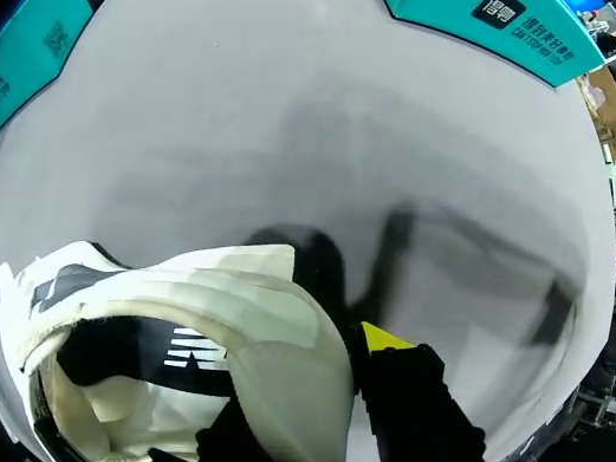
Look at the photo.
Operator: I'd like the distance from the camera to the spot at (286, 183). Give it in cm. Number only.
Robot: 16
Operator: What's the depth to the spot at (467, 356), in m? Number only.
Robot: 0.17
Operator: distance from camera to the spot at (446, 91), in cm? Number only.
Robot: 18
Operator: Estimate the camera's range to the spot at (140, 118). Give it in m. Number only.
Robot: 0.15
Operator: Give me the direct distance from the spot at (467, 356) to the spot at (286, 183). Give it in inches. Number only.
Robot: 8
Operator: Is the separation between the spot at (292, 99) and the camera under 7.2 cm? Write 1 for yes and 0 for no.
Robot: 0
